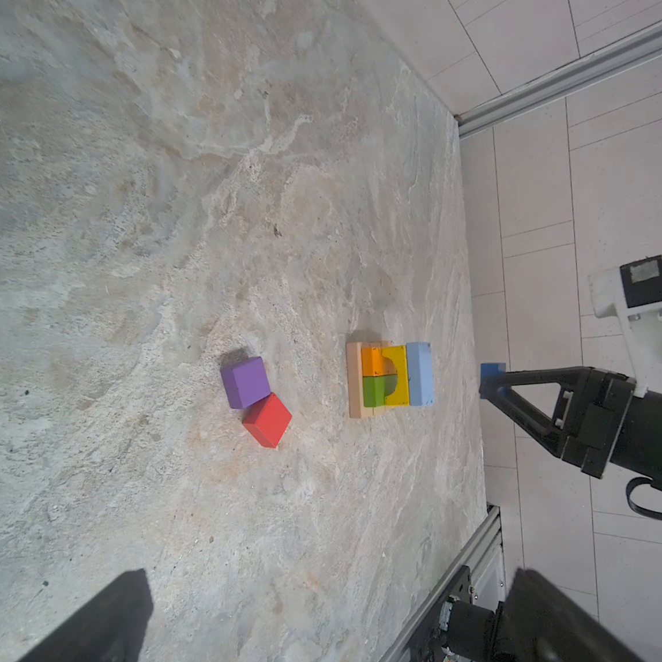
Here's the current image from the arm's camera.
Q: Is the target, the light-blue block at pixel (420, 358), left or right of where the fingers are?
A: Right.
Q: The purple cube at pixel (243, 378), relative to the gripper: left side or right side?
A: Left.
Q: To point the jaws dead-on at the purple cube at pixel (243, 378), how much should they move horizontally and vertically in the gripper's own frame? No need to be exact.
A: 6 cm to the left, 5 cm down.
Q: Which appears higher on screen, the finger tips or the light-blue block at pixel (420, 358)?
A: The light-blue block at pixel (420, 358).
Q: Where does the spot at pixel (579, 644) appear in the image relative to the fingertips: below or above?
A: Below.
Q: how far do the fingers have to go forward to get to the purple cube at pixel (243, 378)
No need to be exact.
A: Roughly 19 cm.
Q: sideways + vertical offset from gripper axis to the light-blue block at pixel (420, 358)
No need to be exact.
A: 10 cm to the right, 8 cm down.
